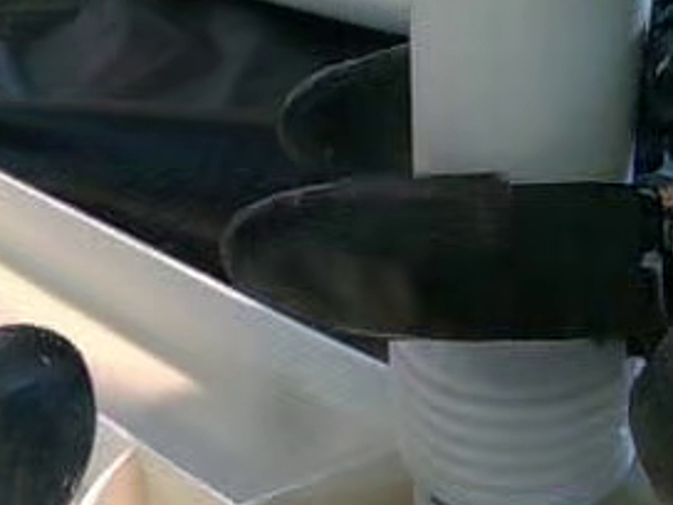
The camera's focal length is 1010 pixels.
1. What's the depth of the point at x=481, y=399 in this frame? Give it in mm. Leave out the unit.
178
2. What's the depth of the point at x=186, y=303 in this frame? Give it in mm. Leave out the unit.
246
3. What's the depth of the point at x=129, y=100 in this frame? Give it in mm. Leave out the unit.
389
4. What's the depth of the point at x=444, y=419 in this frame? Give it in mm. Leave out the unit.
184
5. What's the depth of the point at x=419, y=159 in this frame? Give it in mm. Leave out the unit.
166
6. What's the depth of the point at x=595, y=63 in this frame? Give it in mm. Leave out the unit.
149
